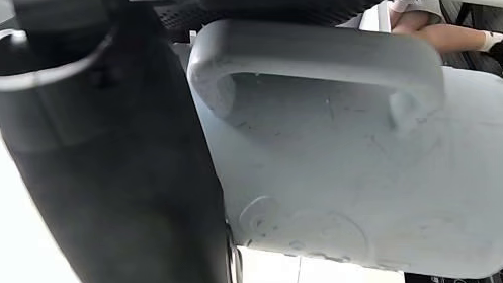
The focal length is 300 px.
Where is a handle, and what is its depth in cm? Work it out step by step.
Location: (405, 64)
Edge pixels: (189, 66), (442, 82)
Size in the image = √((442 - 189)² + (82 - 66)²) = 254 px
Real size ≈ 5.4 cm
Depth = focal length · real size / size in the image = 300 · 5.4 / 254 = 6.4 cm
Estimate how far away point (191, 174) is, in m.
0.061
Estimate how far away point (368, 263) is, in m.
0.084
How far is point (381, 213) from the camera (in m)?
0.080
